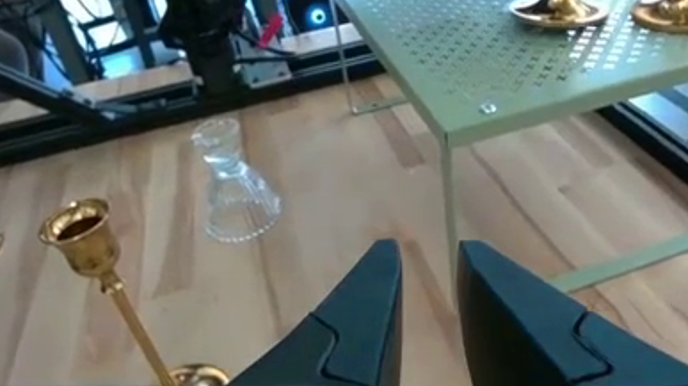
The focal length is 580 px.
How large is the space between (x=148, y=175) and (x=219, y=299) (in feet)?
0.708

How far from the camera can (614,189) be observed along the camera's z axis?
467mm

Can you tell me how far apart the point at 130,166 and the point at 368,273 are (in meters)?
0.588

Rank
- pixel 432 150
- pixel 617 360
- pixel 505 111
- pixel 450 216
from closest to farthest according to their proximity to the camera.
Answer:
1. pixel 617 360
2. pixel 505 111
3. pixel 450 216
4. pixel 432 150

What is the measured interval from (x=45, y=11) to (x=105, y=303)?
1482mm

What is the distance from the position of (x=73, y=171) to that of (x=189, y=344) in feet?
1.028

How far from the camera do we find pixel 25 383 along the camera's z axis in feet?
1.359

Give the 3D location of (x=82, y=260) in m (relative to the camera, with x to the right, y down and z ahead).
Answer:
(-0.120, 0.031, 0.276)

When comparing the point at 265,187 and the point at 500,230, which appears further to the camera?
the point at 265,187

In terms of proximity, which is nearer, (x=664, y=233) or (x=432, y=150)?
(x=664, y=233)

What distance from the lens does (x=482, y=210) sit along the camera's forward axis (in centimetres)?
47.5

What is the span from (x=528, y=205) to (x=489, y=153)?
0.083m

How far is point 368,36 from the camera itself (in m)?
0.431

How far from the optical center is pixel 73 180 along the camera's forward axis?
62.5 centimetres

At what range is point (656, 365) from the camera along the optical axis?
0.060 metres

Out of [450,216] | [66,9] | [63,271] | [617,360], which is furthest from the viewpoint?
[66,9]

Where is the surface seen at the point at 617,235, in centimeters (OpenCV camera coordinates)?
(20.8, 3.2, 42.6)

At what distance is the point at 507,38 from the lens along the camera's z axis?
38.5 cm

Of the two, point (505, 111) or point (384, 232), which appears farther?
point (384, 232)

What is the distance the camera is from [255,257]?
480mm

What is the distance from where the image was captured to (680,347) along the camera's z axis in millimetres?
343

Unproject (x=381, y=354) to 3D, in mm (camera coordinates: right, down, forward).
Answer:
(4, 18, 65)

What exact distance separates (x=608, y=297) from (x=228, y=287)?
10.96 inches
